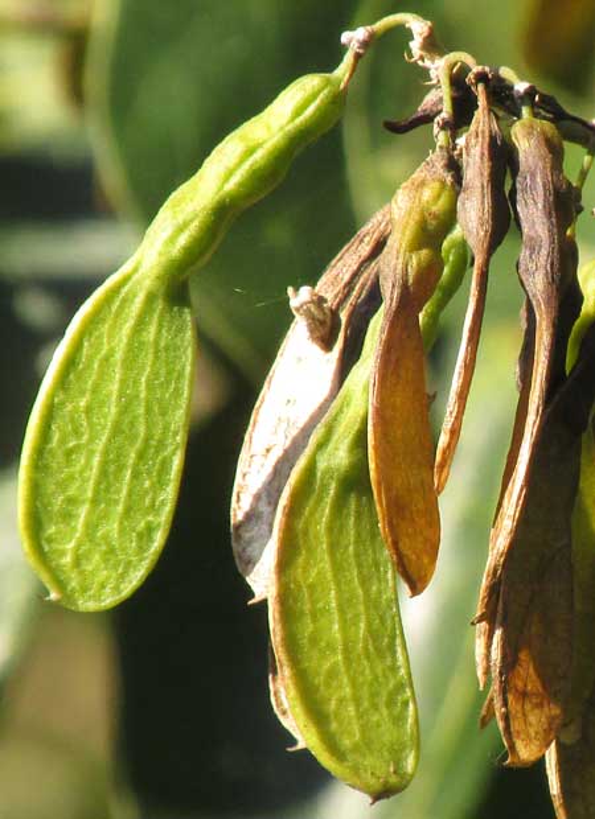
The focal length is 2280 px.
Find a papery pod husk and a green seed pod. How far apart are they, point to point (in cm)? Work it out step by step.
Papery pod husk: pixel (540, 332), depth ≈ 11.0 cm
Green seed pod: pixel (143, 370), depth ≈ 11.7 cm
Gap across the image ≈ 2.0 cm
Depth gap = 11.7 − 11.0 = 0.7 cm
Total distance = √(gap across the image² + depth gap²) = √(2.0² + 0.7²) = 2.1 cm
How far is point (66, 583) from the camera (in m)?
0.115
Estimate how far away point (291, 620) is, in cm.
11.0
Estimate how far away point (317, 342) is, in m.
0.120
